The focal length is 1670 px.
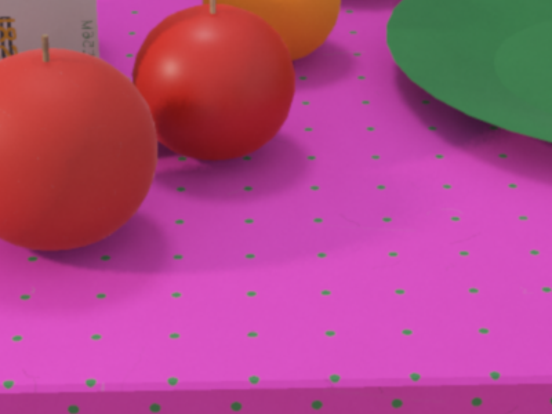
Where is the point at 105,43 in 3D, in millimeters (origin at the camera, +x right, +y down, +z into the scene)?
(-84, -81, 832)

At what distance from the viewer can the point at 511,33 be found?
83.5cm

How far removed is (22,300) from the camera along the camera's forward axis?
24.43 inches

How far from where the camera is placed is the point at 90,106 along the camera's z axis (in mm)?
615

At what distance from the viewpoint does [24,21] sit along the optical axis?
0.679 metres

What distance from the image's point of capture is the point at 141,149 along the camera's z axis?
2.062 feet

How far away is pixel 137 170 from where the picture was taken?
0.627 meters

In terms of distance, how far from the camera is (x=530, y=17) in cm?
85.1

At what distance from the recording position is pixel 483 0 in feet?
2.798

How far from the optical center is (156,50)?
27.22 inches
